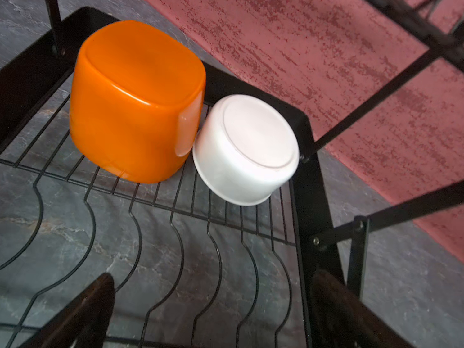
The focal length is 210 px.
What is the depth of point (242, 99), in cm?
22.0
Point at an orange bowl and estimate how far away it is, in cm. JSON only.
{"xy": [138, 82], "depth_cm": 14.0}
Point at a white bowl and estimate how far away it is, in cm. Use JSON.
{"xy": [246, 150], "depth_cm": 18.6}
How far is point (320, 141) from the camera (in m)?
0.229
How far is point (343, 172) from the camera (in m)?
0.369
